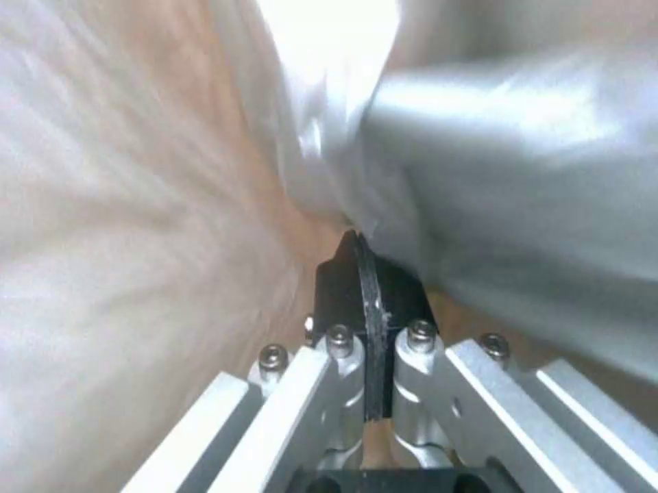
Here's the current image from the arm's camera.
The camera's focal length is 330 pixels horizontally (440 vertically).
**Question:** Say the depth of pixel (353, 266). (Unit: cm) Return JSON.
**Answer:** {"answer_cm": 12.2}

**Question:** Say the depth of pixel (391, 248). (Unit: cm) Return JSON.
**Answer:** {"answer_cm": 11.9}

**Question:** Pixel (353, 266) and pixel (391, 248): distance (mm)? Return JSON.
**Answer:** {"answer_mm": 14}

